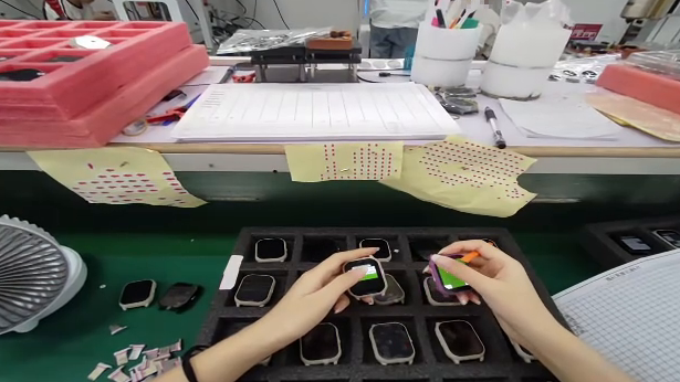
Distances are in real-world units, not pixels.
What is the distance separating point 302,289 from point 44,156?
1.084 ft

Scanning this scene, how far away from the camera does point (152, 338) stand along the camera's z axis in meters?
0.41

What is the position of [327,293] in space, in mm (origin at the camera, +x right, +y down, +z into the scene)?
(-10, 118, 299)

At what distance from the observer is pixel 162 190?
422 mm

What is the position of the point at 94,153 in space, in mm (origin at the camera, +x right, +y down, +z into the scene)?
(-253, -51, 374)

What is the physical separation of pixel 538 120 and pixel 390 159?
205 millimetres

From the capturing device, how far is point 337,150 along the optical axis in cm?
37.3

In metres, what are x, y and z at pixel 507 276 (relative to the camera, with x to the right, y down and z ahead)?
(0.149, 0.101, 0.304)

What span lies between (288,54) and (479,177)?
1.189ft

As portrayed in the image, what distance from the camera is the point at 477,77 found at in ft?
1.89

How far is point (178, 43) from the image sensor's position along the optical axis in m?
0.54

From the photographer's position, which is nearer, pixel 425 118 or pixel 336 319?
pixel 336 319

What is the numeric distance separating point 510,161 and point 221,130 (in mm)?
317

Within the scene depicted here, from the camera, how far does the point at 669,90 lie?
469 mm

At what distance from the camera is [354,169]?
394mm

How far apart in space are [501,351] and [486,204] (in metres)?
0.21

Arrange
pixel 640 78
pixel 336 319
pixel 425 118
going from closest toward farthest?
pixel 336 319
pixel 425 118
pixel 640 78

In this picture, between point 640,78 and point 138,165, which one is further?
point 640,78

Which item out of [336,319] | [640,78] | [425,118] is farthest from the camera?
[640,78]

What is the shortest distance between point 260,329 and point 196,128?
0.907 ft

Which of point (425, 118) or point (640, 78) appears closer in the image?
point (425, 118)

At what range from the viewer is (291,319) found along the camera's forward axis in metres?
0.28

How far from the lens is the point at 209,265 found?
51.1cm
